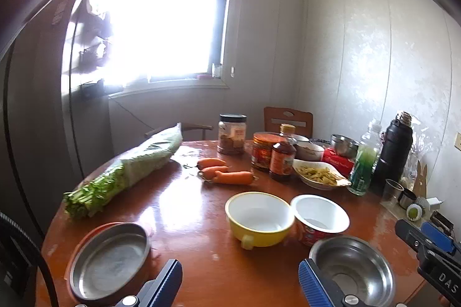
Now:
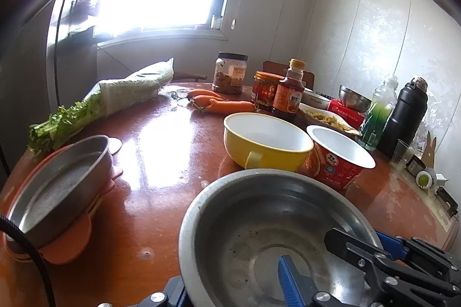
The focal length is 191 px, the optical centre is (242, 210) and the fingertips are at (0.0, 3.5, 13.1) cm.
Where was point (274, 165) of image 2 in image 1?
[263, 242]
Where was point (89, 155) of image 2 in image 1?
[130, 235]
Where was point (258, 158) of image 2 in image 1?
[251, 240]
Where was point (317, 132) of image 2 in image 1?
[301, 203]
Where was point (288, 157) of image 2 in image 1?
[274, 235]
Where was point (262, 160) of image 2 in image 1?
[254, 240]
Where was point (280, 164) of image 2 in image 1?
[268, 240]
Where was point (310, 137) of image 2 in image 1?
[292, 213]
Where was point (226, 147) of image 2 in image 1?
[229, 227]
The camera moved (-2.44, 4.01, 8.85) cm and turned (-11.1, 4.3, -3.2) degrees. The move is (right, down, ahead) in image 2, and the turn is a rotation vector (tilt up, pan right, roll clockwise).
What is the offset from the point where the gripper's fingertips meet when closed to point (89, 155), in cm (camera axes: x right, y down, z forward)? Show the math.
Match in image 1: (130, 235)
Lens distortion: too large to triangulate
Estimated depth ≈ 15.1 cm
Right of the camera ≈ -16.5 cm
Down from the camera ≈ -6.0 cm
Offset = (right, down, depth) − fingertips = (-16.5, -6.0, 15.1) − (0.0, 3.5, 13.1) = (-16.5, -9.5, 2.0) cm
Is that point where the fingertips would close? no
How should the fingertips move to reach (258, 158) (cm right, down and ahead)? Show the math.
Match in image 1: (251, 240)
Lens distortion: small
With the camera's turn undone = (251, 240) rotated by (11.1, -4.3, 3.2) degrees = (236, 203)
Disparity in y = 203 − 158 = 45 px
Pixels from centre = 203 − 210 = -7 px
Depth = (focal length × move down − pixels from centre × move ahead) ÷ disparity = (191 × 4.01 − (-7) × 8.85) ÷ 45 = (765.91 − (-61.95)) ÷ 45 = 827.86 ÷ 45 = 18.4 cm
Right of the camera ≈ 1.7 cm
Down from the camera ≈ -5.1 cm
Offset = (right, down, depth) − fingertips = (1.7, -5.1, 18.4) − (0.0, 3.5, 13.1) = (1.7, -8.6, 5.3) cm
Is that point where the fingertips would close? no
